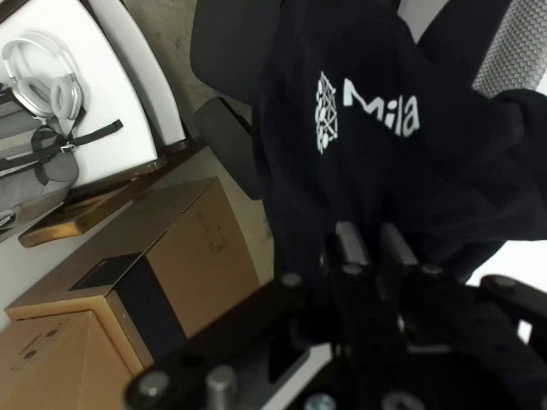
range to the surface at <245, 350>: 3.7 in
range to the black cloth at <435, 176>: 7.3 in
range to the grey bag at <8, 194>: 41.1 in
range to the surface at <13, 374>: 34.4 in
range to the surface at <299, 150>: 8.5 in
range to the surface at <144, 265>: 46.0 in
